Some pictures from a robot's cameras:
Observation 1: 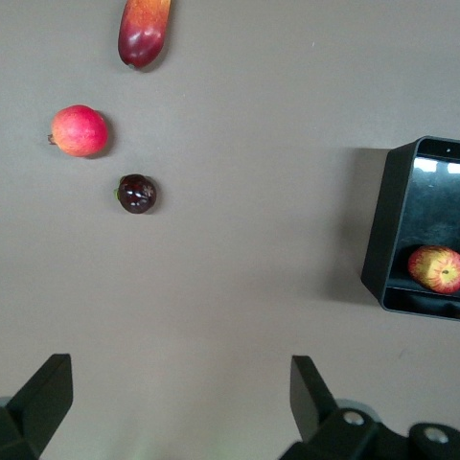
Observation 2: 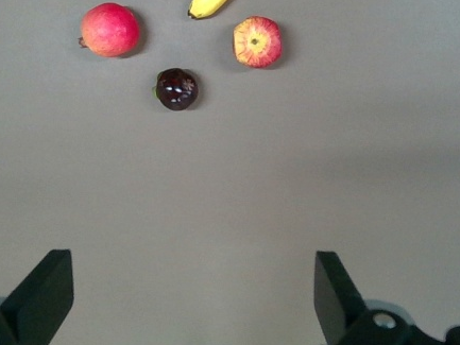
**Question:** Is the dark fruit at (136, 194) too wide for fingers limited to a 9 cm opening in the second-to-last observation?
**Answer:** no

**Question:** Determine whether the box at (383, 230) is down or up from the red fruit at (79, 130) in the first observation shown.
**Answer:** down

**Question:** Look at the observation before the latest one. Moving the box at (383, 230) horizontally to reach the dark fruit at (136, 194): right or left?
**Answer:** left

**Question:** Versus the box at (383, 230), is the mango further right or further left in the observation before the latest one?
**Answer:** left

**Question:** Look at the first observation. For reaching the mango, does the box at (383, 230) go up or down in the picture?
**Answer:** up

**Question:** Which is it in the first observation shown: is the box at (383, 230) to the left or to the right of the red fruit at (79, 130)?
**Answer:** right

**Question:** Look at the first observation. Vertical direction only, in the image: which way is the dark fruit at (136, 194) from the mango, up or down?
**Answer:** down

